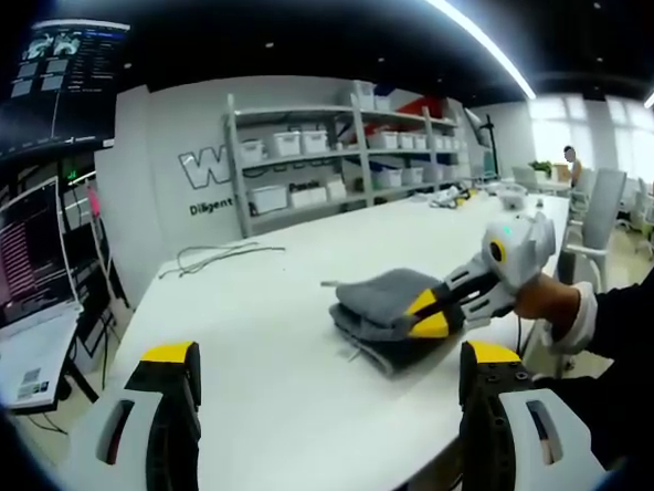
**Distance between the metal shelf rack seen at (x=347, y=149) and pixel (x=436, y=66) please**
approximately 2.74 m

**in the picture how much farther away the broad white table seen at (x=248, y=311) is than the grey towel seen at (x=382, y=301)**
approximately 0.15 m

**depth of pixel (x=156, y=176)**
approximately 2.33 m

